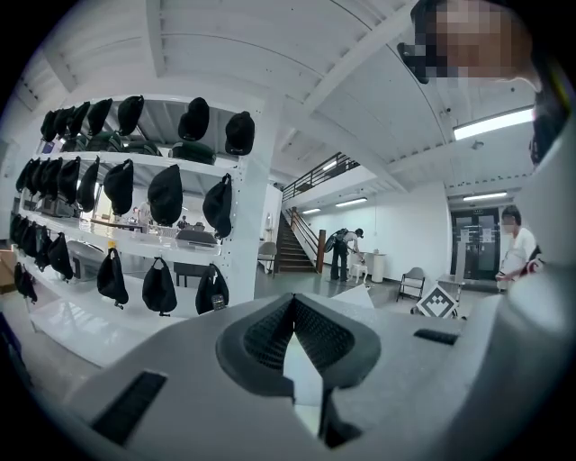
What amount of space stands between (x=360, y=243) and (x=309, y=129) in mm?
3528

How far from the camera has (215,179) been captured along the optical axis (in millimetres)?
630

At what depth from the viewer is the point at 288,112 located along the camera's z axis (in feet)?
4.417

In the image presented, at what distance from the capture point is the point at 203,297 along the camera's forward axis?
472 millimetres

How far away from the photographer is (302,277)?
9.811 ft

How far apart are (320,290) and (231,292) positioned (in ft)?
5.789

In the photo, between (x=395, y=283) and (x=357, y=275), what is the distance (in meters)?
1.128

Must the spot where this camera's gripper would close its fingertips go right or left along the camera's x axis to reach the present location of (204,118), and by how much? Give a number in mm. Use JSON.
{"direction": "left", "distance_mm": 439}

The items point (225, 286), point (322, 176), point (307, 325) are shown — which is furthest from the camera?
point (322, 176)

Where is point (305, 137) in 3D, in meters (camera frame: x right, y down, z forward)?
(0.530, -3.083, 4.090)

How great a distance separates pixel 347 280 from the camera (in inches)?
117.55

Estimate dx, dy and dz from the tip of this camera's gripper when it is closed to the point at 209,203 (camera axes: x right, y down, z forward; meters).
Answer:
(-0.345, -0.155, 0.406)

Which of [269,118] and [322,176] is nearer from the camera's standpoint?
[269,118]

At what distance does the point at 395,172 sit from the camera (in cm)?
215.9

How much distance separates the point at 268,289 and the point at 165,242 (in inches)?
71.29

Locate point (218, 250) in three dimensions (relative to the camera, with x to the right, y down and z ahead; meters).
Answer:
(-0.367, 0.116, 0.645)

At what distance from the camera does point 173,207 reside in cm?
45.6

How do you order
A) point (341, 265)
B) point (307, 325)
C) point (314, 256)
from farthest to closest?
point (314, 256) → point (341, 265) → point (307, 325)

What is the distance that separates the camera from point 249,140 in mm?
604

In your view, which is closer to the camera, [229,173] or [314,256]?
[229,173]

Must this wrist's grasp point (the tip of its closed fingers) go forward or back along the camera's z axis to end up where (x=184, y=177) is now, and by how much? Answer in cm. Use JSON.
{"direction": "forward", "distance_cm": 50.9}

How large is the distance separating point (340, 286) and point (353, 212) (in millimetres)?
2629

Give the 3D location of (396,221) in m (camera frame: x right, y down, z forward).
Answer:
(2.806, -0.164, 3.047)

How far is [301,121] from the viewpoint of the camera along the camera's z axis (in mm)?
1439

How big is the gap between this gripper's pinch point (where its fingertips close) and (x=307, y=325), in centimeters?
3.4

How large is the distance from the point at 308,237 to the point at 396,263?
8.541 ft

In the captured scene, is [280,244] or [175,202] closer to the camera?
[175,202]
